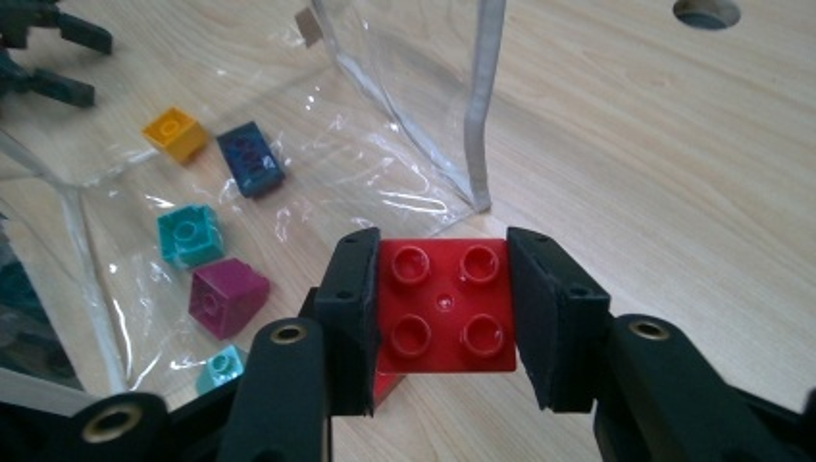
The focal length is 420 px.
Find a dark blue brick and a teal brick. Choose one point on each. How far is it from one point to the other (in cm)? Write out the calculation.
Dark blue brick: pixel (251, 160), depth ≈ 29.7 cm
Teal brick: pixel (189, 235), depth ≈ 26.7 cm
Gap across the image ≈ 6.0 cm
Depth gap = 29.7 − 26.7 = 3.0 cm
Distance = √(gap across the image² + depth gap²) = √(6.0² + 3.0²) = 6.7 cm
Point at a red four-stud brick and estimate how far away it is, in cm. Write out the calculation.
Pixel: (445, 308)
Edges: (447, 239), (447, 372)
Size in the image = 372 − 239 = 133 px
True size ≈ 3.2 cm
Depth = focal length × true size / size in the image = 420 × 3.2 / 133 = 10.1 cm
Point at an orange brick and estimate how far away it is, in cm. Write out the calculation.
Pixel: (174, 133)
Edges: (158, 117), (195, 154)
Size in the image = √((195 − 158)² + (154 − 117)²) = 52 px
True size ≈ 3.9 cm
Depth = focal length × true size / size in the image = 420 × 3.9 / 52 = 31.5 cm
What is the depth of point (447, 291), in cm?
10.1
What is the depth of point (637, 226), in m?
0.253
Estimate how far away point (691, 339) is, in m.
0.218
